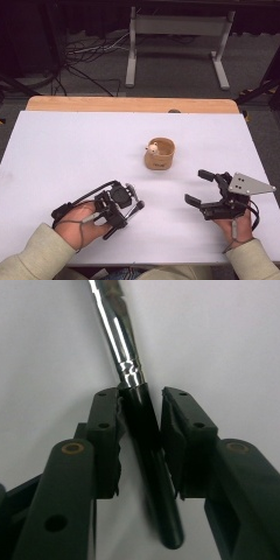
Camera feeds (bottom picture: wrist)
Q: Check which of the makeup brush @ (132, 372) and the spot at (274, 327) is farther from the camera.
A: The spot at (274, 327)
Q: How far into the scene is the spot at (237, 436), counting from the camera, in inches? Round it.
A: 5 inches
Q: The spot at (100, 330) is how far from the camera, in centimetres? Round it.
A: 10 centimetres
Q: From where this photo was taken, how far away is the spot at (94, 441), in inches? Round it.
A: 3 inches
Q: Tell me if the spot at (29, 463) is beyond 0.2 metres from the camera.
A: No
